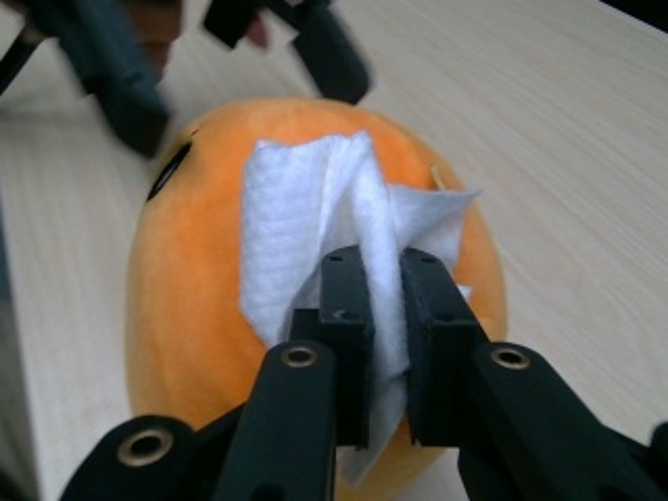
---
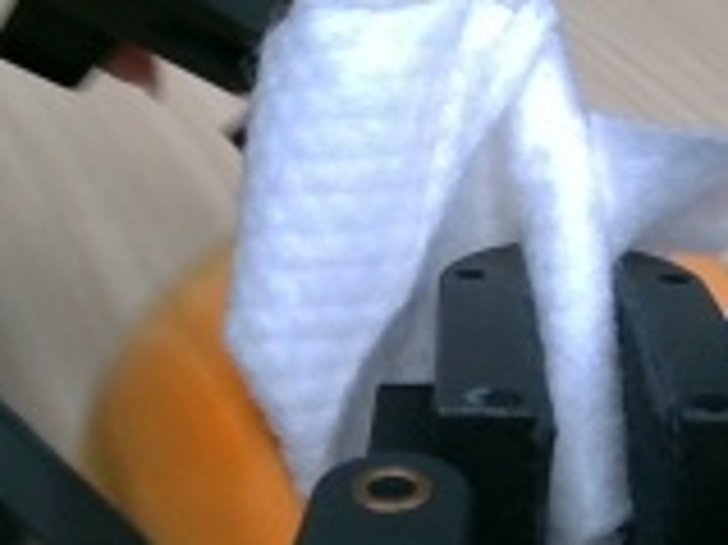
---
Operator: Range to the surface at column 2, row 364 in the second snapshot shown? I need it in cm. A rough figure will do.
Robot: 25 cm
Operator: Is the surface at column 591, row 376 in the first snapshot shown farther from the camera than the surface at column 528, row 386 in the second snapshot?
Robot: yes
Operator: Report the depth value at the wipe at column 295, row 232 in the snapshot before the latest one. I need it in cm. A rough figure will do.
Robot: 10 cm
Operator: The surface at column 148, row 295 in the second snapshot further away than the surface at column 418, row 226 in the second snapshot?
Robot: yes
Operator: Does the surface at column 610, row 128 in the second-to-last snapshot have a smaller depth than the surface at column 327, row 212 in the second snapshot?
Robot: no
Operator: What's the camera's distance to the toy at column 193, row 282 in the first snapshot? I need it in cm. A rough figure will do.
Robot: 10 cm
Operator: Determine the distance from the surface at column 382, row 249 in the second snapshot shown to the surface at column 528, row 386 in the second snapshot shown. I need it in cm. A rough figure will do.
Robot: 3 cm
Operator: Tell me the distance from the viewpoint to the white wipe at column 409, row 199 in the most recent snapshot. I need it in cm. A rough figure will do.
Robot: 10 cm
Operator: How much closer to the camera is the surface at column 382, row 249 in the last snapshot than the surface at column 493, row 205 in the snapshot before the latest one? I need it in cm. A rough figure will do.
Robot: 17 cm
